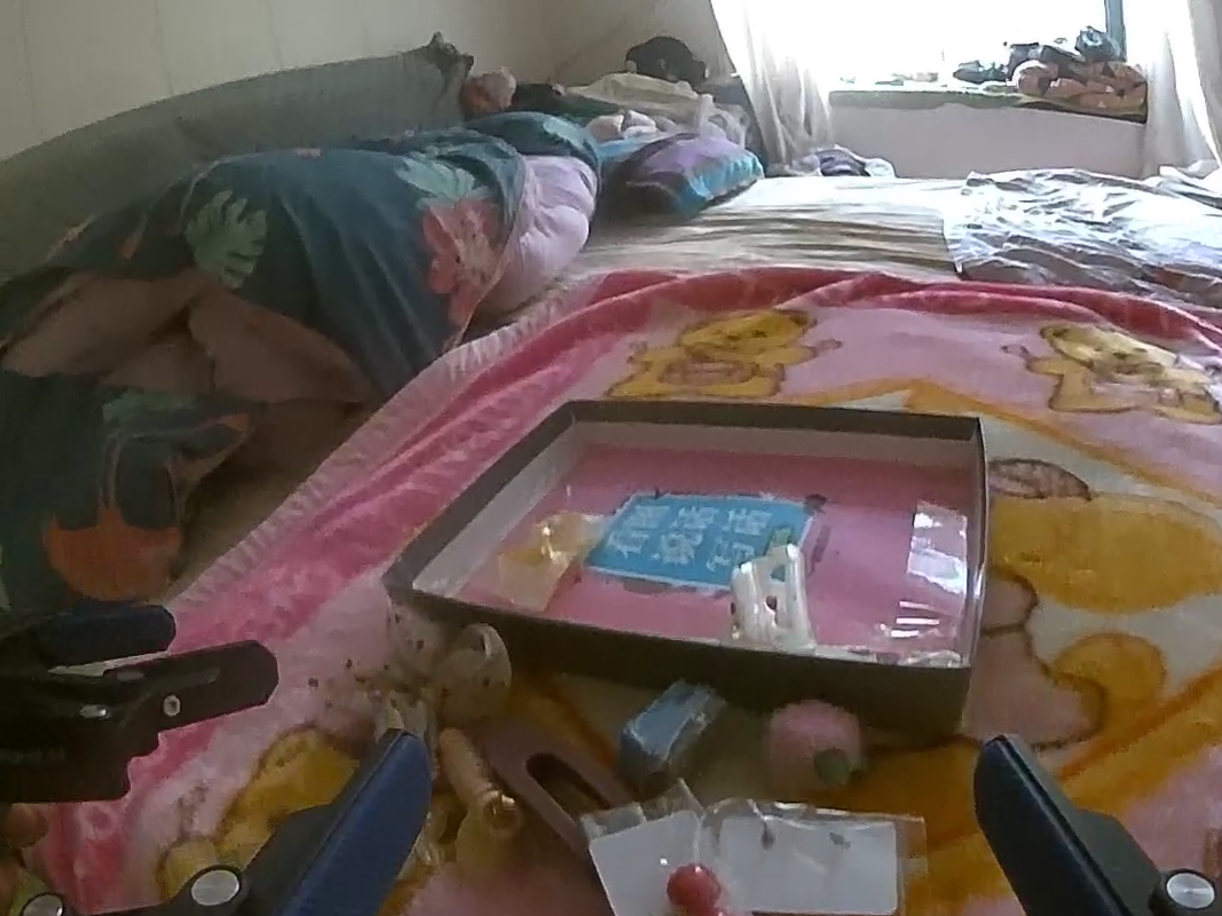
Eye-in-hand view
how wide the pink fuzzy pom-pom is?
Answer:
3.7 cm
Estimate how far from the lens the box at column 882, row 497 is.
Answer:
42.6 cm
